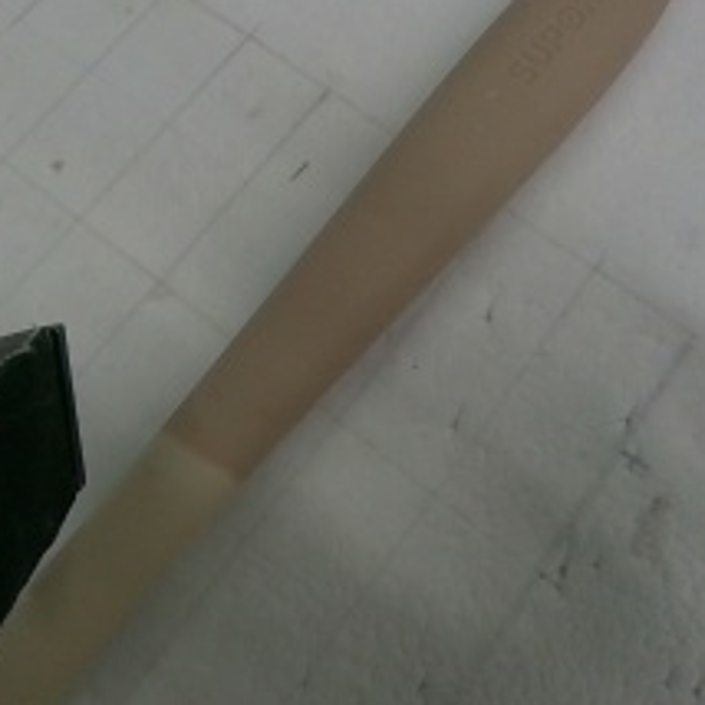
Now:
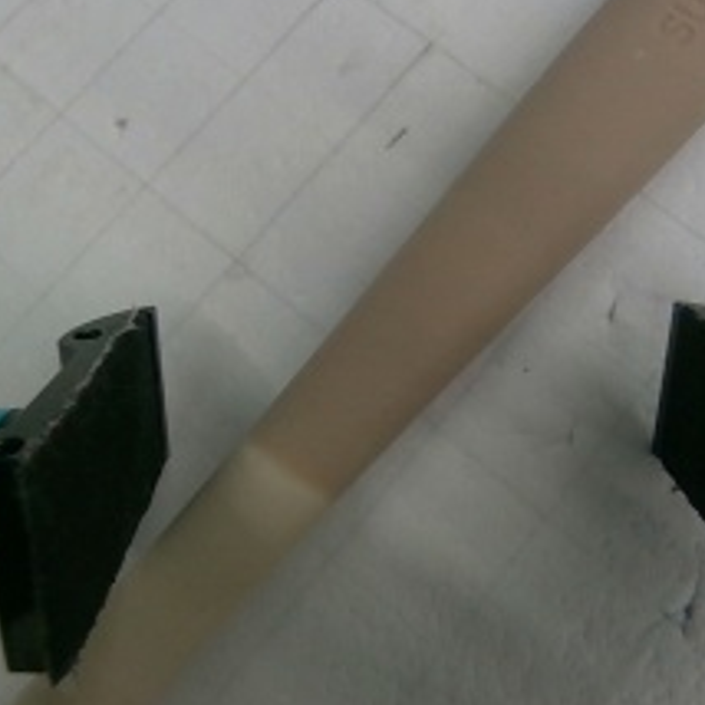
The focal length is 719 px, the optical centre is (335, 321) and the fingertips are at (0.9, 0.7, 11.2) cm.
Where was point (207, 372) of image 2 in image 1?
[135, 381]
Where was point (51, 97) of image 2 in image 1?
out of view
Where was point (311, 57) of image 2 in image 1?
[224, 104]
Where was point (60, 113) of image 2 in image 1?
[2, 158]
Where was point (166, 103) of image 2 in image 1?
[97, 147]
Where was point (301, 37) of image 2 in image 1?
[215, 88]
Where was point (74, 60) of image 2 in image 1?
[14, 112]
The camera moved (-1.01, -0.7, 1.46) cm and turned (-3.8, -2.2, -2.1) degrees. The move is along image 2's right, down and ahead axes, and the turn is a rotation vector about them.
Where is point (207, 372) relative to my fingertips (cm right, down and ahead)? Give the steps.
Match in image 1: (135, 381)
Lens distortion: small
Without the rotation = (135, 381) rotated by (3.8, 2.2, 2.1) degrees = (164, 326)
Shift in y = 326 - 372 = -46 px
Pixels from centre = 326 - 321 = 5 px
Depth = (focal length * move down - pixels from centre * move ahead) / shift = (719 * (-0.7) - 5 * 1.46) / (-46) = (-503.3 - 7.3) / (-46) = -510.6 / (-46) = 11.1 cm
Right of the camera = (x - centre x) * depth / focal length = (207 - 335) * 11.1 / 719 = -2.0 cm
Down from the camera = (y - centre y) * depth / focal length = (372 - 321) * 11.1 / 719 = 0.8 cm
From the fingertips = (right, down, depth) - fingertips = (-2.0, 0.8, 11.1) - (0.9, 0.7, 11.2) = (-2.9, 0.1, -0.1) cm
Between the fingers? maybe
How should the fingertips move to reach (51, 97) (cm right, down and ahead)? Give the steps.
Match in image 1: out of view, so can't triangulate
Depth by eye ~ 11.9 cm
Right of the camera = (x - centre x) * depth / focal length = (51 - 335) * 11.9 / 719 = -4.7 cm
Down from the camera = (y - centre y) * depth / focal length = (97 - 321) * 11.9 / 719 = -3.7 cm
From the fingertips = (right, down, depth) - fingertips = (-4.7, -3.7, 11.9) - (0.9, 0.7, 11.2) = (-5.6, -4.4, 0.7) cm
Between the fingers? no
